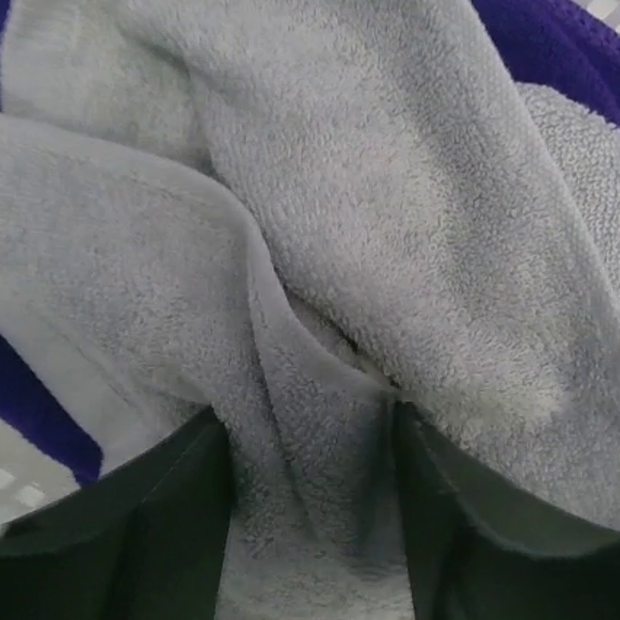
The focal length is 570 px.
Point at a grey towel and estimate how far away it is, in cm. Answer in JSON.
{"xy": [416, 220], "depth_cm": 13.2}
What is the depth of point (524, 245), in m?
0.130
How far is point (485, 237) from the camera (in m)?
0.132
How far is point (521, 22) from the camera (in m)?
0.157
